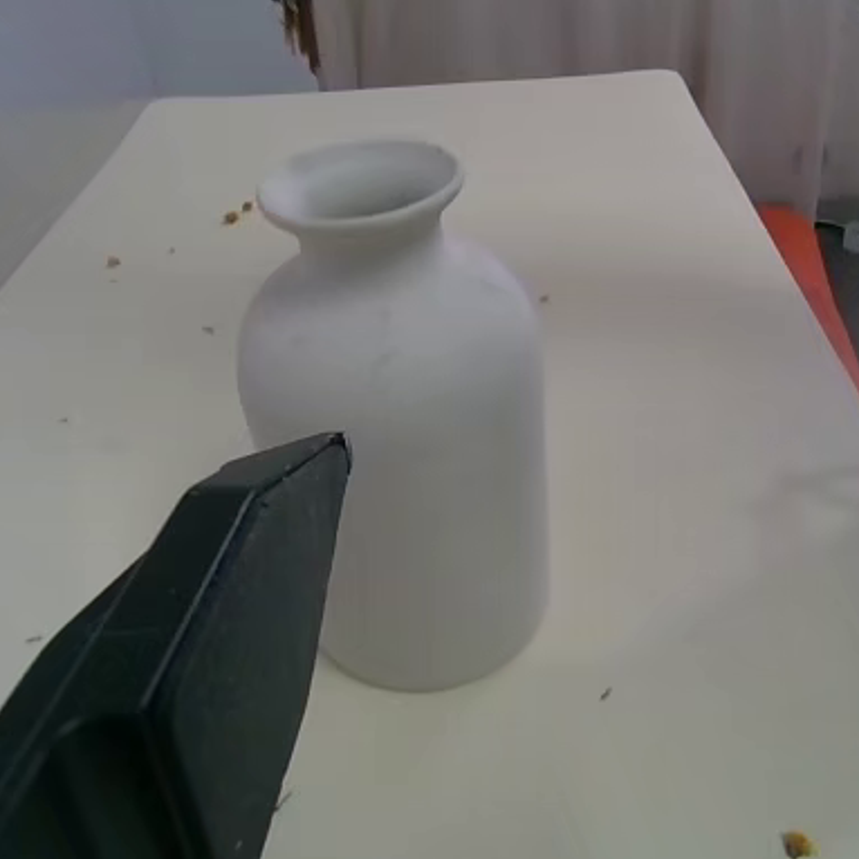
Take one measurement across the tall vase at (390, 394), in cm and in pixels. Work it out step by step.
True span ≈ 14.6 cm
Edges: (382, 142), (401, 689)
Span in pixels = √((401 − 382)² + (689 − 142)²) = 547 px
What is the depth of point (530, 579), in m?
0.253
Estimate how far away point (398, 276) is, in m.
0.196
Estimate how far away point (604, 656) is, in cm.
25.4
